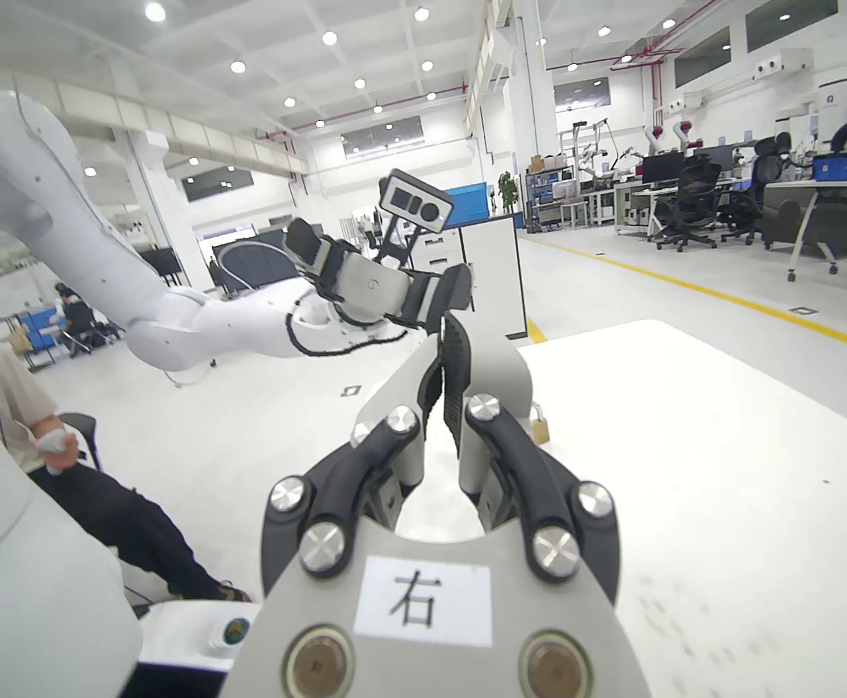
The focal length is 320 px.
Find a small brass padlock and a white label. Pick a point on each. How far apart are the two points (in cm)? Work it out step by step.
Small brass padlock: at (545, 435), depth: about 39.5 cm
White label: at (407, 599), depth: about 5.2 cm
Gap across the image: about 16.7 cm
Depth gap = 39.5 - 5.2 = 34.3 cm
Straight-line distance = sqrt(gap across the image^2 + depth gap^2) = sqrt(16.7^2 + 34.3^2) = 38.1 cm
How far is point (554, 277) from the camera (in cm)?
361.4
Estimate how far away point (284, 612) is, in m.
0.050
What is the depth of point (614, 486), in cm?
31.5
